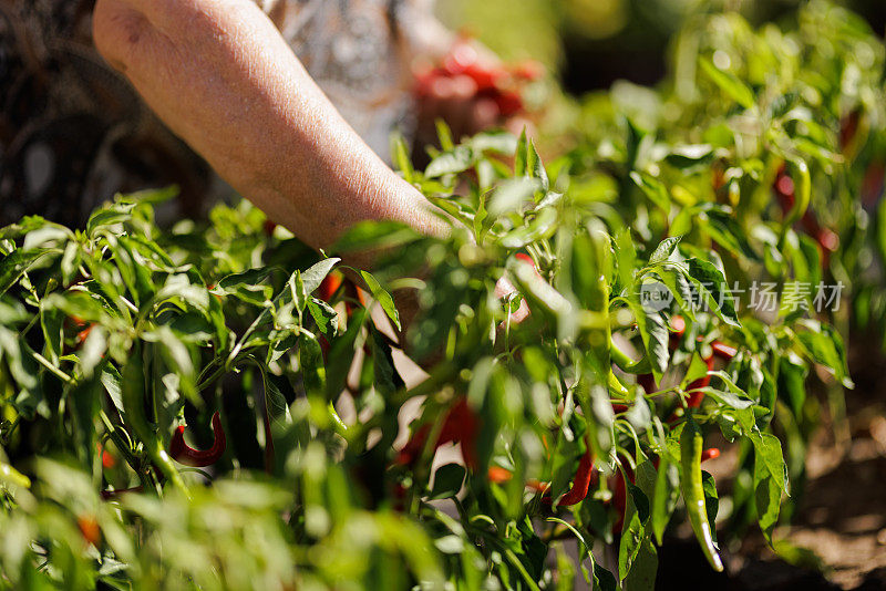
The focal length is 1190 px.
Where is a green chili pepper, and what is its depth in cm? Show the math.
Pixel: (697, 491)
Endpoints: (686, 424), (713, 569)
Apparent size = √((713 − 686)² + (569 − 424)²) = 147 px
Actual size ≈ 10.5 cm
Distance from the camera = focal length × actual size / apparent size = 1190 × 10.5 / 147 = 85.0 cm
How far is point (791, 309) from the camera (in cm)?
97.9
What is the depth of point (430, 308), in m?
0.703
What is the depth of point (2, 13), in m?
1.170
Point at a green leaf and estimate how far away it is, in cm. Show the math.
Pixel: (713, 289)
Endpoints: (692, 258), (737, 327)
Apparent size = √((737 − 692)² + (327 − 258)²) = 82 px
Actual size ≈ 5.8 cm
Distance from the camera = focal length × actual size / apparent size = 1190 × 5.8 / 82 = 84.2 cm
